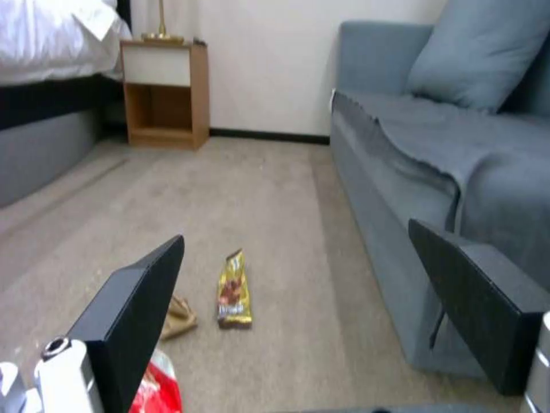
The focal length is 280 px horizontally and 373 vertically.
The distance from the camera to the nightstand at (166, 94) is 1.84 metres.
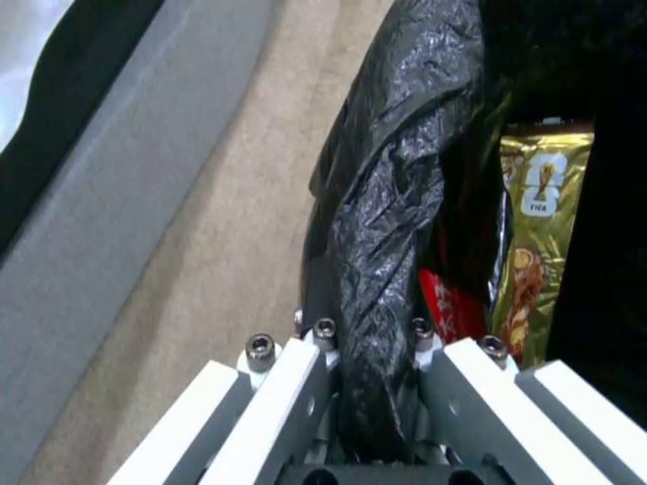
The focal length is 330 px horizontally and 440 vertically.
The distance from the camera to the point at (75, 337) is 0.39 metres.
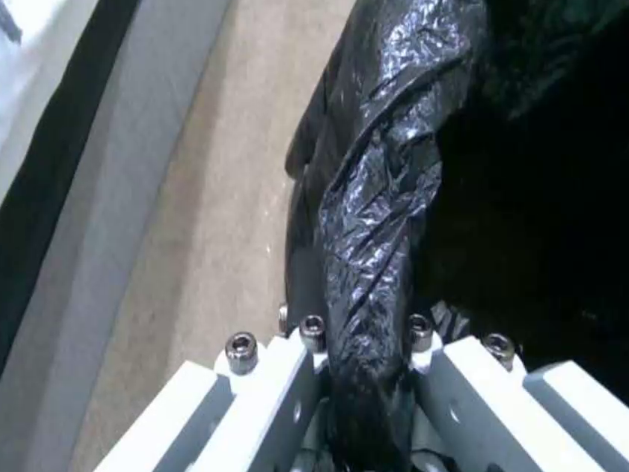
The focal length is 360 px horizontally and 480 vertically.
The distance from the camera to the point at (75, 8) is 0.32 metres.
